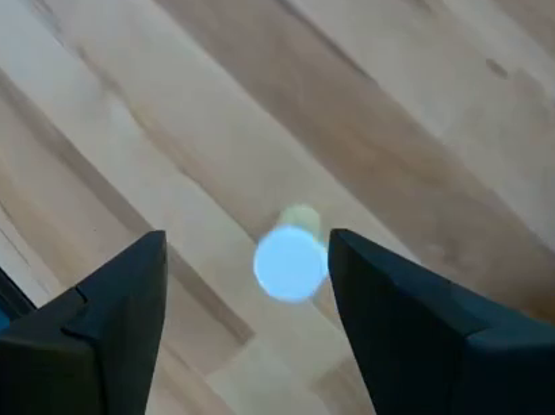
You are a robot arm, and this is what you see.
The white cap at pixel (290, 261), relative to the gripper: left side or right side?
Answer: right
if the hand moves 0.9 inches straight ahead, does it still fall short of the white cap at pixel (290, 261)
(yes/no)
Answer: yes
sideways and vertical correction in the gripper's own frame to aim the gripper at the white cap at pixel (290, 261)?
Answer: right 0.7 inches, down 1.3 inches
